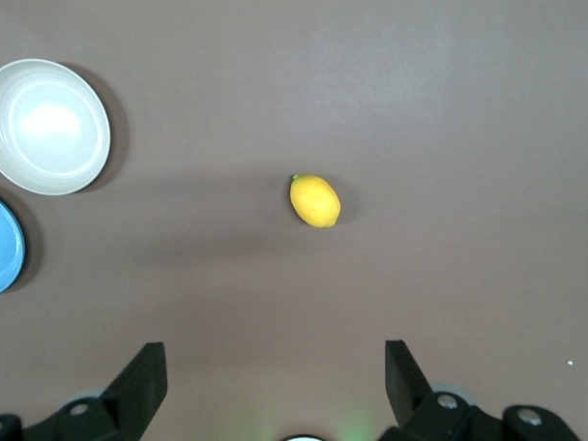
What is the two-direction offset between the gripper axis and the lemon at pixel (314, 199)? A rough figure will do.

The alignment correction needed for the lemon at pixel (314, 199) in the tool frame is 33 mm to the right and 32 mm up.

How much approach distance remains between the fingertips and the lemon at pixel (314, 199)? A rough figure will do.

The along-axis distance from the fingertips to the lemon at pixel (314, 199) works out to 368 mm.

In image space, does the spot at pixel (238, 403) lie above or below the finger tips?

In the frame, the spot at pixel (238, 403) is below the finger tips.

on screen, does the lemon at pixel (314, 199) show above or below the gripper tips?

The lemon at pixel (314, 199) appears above the gripper tips in the picture.

